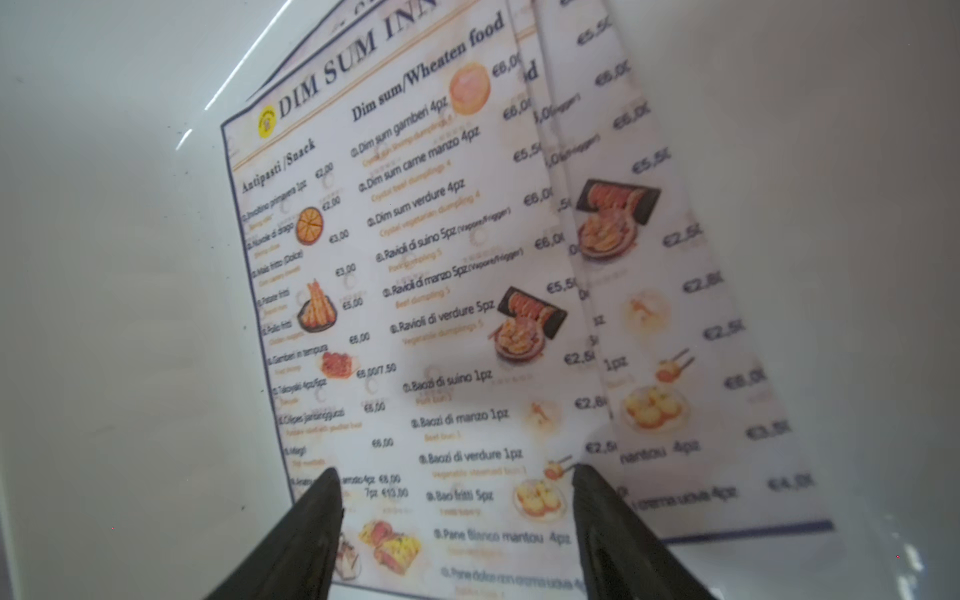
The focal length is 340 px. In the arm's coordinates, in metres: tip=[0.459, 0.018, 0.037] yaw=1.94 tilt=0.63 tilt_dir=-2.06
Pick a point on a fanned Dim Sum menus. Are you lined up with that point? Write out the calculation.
Fanned Dim Sum menus: pixel (504, 330)
Spot straight below the gripper: (484, 462)
Gap right in the image ≈ 0.007 m
Gap up in the image ≈ 0.041 m
Image right, in the arm's axes = (cos(yaw), sin(yaw)) = (cos(1.94), sin(1.94)) = (-0.361, 0.933)
Image up, in the arm's axes = (-sin(yaw), cos(yaw)) = (-0.933, -0.361)
Move = gap right × image right + gap up × image up = 0.007 × (-0.361, 0.933) + 0.041 × (-0.933, -0.361) = (-0.041, -0.008) m
Goal = tip + move = (0.459, 0.018) + (-0.041, -0.008) = (0.418, 0.010) m
Length of the move = √((-0.041)² + (-0.008)²) = 0.042 m
Lined up (within 0.02 m)? 0.042 ≥ 0.02, so no
